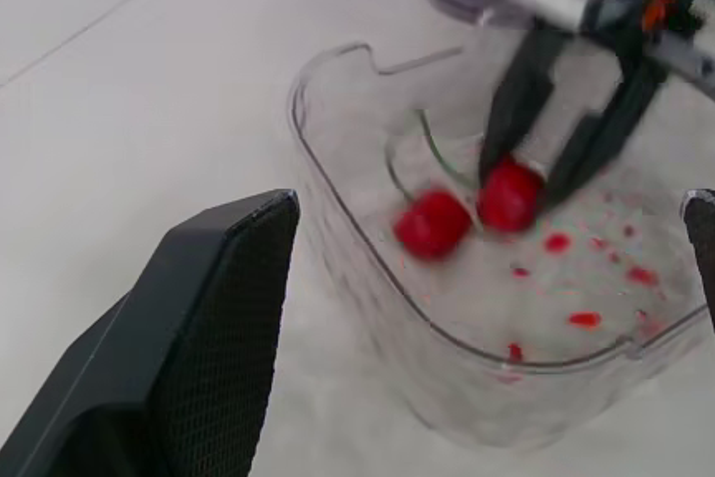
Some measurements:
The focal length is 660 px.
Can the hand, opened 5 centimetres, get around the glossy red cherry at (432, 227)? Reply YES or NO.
YES.
